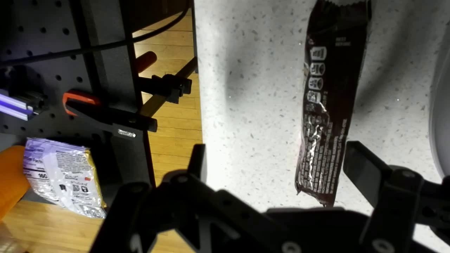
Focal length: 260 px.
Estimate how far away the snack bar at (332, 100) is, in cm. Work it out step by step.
True span ≈ 2.9 cm
Edges: (303, 96), (354, 104)
Span in the image = √((354 − 303)² + (104 − 96)²) = 52 px
Distance from the camera = focal length × true span / span in the image = 260 × 2.9 / 52 = 14.5 cm
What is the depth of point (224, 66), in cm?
17.7
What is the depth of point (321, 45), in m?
0.14
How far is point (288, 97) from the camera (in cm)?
18.1
